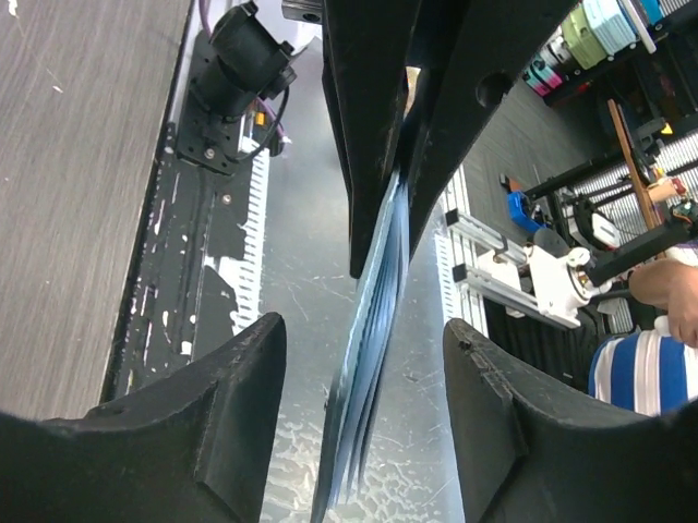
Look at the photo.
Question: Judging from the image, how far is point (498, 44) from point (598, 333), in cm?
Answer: Approx. 119.8 centimeters.

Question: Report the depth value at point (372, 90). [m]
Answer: Approx. 0.112 meters.

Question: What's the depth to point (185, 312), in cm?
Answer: Approx. 46.0 centimeters.

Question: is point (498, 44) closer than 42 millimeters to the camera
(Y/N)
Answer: N.

